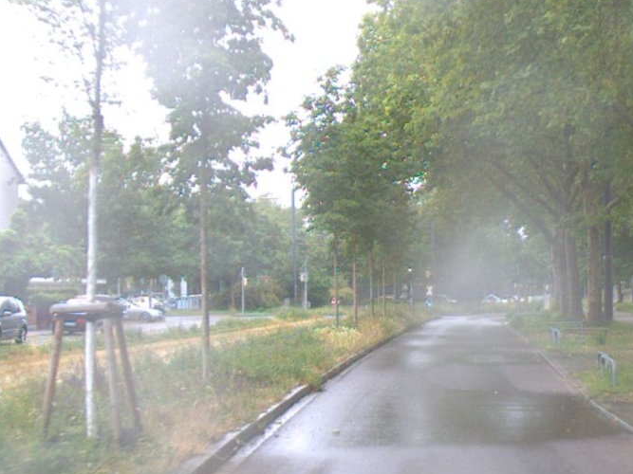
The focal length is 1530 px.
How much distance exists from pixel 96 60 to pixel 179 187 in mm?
7543

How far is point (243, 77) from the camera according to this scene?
68.8 feet

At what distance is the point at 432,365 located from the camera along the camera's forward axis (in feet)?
102

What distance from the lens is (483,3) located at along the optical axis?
91.5ft

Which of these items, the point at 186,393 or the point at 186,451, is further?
the point at 186,393

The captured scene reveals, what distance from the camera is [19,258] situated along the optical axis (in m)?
75.6

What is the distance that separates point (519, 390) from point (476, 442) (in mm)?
9191

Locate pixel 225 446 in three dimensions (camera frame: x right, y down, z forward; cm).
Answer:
(-83, 185, 1424)

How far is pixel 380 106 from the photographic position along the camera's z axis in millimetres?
55844

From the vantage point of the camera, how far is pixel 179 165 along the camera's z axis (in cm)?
2103

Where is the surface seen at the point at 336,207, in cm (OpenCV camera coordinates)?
(55, -76, 4056)

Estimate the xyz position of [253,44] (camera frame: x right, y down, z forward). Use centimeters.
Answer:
(-82, -243, 2048)

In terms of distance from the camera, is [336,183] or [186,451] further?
[336,183]

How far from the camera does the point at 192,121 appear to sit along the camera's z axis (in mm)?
19938

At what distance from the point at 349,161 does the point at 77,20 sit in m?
26.6

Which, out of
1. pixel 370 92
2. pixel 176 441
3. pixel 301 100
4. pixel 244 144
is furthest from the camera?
pixel 370 92

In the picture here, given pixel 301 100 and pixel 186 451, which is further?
pixel 301 100

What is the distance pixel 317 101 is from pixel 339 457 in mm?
27219

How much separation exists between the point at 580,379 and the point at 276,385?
7059 mm

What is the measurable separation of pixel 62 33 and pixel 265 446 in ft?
14.8

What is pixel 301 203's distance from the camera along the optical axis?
47.6 m

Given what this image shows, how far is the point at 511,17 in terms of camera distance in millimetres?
25798

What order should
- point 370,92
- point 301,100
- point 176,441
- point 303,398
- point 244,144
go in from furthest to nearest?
point 370,92
point 301,100
point 303,398
point 244,144
point 176,441
